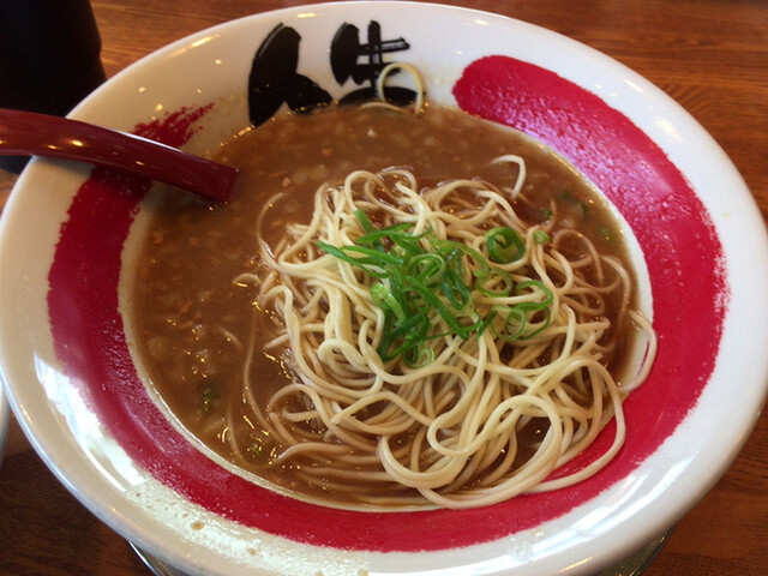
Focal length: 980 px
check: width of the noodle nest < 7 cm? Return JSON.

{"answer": false}

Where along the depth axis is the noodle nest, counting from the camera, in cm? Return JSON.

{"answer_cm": 27.3}

